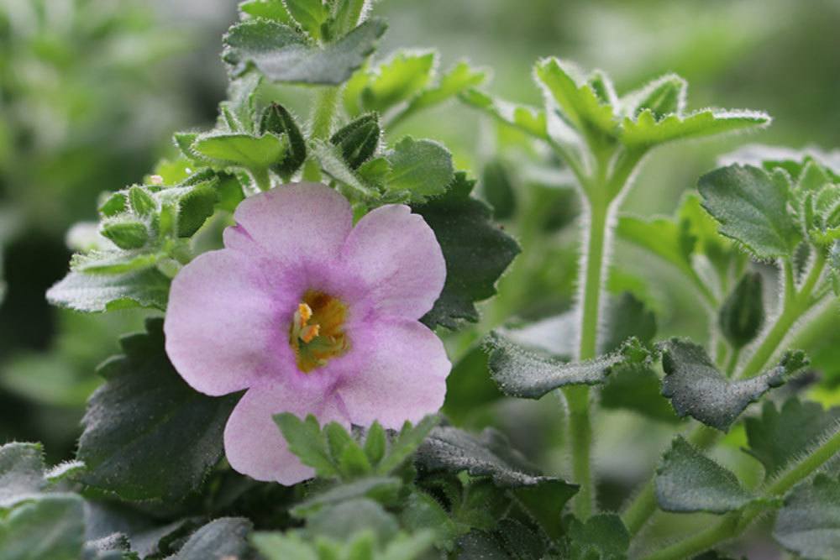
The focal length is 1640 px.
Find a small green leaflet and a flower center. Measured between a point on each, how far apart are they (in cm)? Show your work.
Small green leaflet: at (149, 425), depth ≈ 11.7 cm
Flower center: at (317, 330), depth ≈ 11.3 cm
Difference across the image ≈ 1.4 cm
Depth difference = 11.7 - 11.3 = 0.4 cm
Distance = √(difference across the image² + depth difference²) = √(1.4² + 0.4²) = 1.5 cm
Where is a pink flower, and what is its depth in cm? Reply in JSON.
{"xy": [310, 321], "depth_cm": 11.4}
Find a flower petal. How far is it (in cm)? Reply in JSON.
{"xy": [229, 321], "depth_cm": 10.6}
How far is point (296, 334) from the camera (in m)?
0.112
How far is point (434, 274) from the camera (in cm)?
11.0
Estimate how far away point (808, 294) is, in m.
0.121
